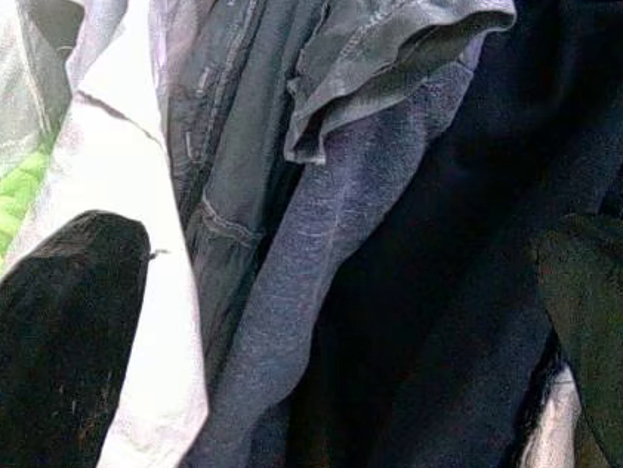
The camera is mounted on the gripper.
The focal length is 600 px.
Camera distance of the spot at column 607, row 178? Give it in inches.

7.8 in

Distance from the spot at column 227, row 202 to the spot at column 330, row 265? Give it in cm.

8.3 cm

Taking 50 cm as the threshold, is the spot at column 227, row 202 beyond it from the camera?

No

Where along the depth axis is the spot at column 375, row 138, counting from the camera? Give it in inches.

8.8 in

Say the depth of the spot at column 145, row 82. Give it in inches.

8.6 in

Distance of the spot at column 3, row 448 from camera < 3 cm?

No

